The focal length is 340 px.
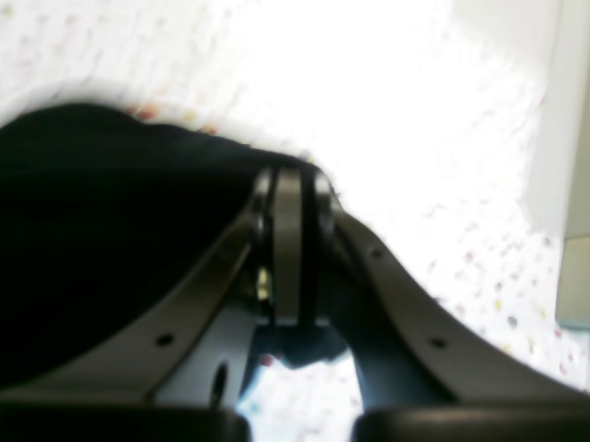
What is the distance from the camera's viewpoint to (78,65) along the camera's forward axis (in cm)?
31.0

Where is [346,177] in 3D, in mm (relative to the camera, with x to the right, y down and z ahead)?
(54, -45, 347)

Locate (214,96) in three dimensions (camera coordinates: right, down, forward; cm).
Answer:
(-7.9, -12.2, 33.2)

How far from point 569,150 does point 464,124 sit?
16.1 centimetres

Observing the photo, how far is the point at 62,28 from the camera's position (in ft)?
1.032

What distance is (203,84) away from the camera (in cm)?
33.2

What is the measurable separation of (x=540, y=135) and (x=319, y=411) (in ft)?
1.397

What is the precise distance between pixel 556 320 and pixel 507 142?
0.214 meters

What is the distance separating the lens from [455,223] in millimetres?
366

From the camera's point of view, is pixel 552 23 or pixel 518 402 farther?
pixel 552 23

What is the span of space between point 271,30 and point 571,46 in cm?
43.9

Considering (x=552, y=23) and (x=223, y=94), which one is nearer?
(x=223, y=94)

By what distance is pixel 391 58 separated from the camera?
397 millimetres

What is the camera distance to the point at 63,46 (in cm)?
31.1

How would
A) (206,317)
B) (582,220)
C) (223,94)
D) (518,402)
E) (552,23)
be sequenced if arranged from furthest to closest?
(552,23) > (582,220) > (223,94) > (206,317) > (518,402)

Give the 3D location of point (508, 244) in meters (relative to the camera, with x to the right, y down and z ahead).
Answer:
(0.242, 0.027, 0.376)

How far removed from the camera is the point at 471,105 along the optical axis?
410 millimetres

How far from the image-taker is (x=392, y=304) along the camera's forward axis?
0.213 feet

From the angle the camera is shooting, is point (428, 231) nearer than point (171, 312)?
No

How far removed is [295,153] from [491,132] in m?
0.252

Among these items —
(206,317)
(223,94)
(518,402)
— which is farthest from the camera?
(223,94)

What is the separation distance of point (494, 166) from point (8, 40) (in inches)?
20.14

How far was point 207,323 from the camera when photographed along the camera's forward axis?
6.3 cm
